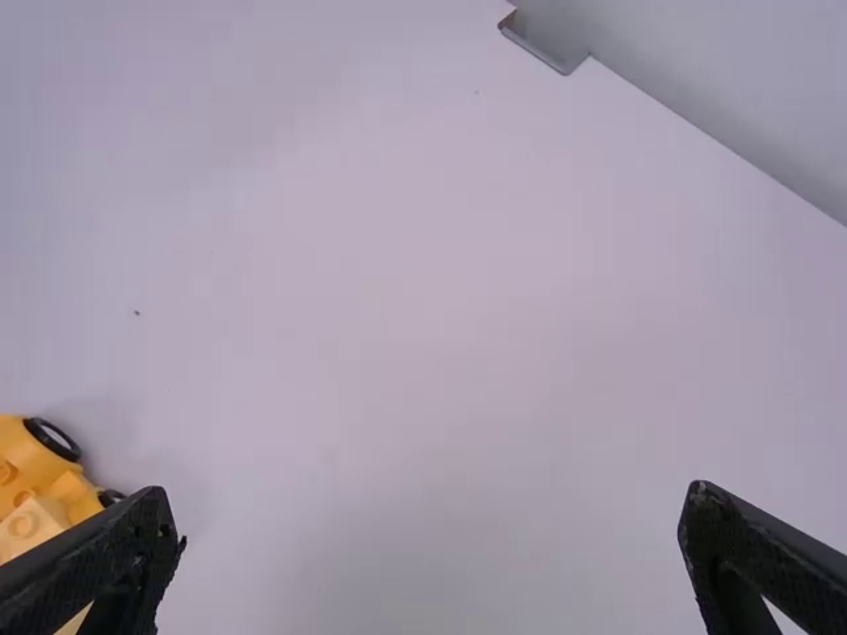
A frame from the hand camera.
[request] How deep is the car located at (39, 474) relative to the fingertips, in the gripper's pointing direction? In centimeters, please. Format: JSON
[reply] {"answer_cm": 9.5}
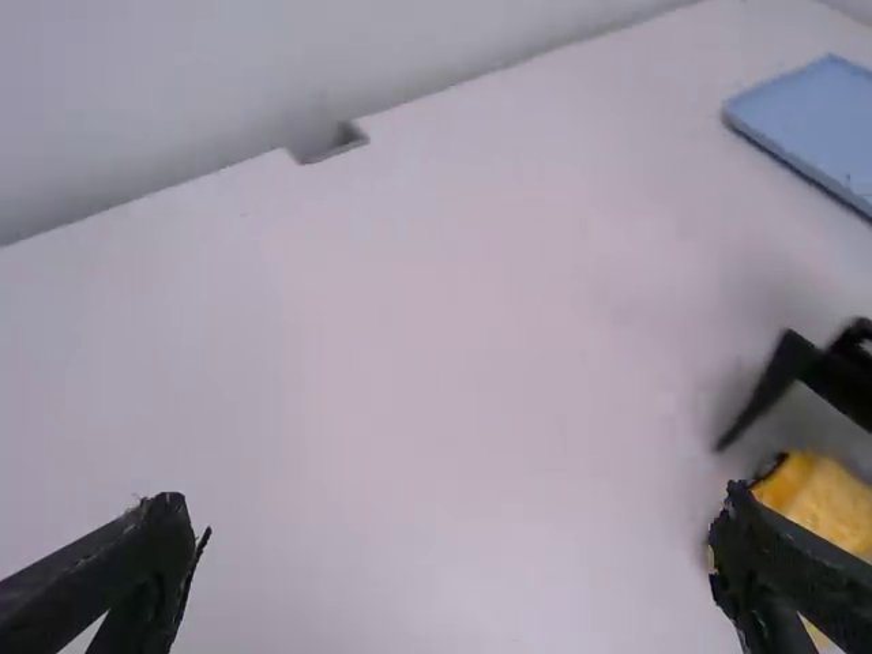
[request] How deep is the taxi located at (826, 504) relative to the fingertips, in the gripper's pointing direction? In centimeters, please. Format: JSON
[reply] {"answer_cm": 13.0}
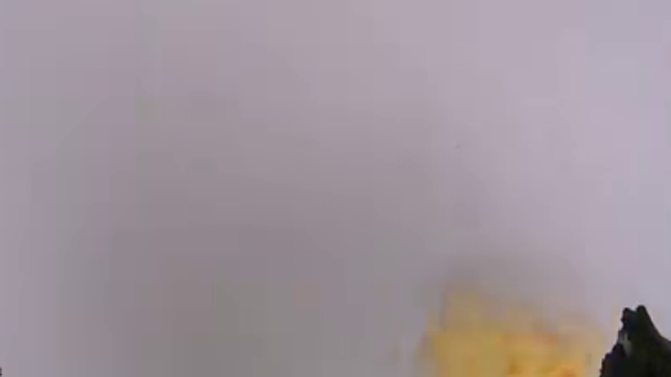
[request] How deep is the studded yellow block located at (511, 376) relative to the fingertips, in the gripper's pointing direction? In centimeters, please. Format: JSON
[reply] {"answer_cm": 7.4}
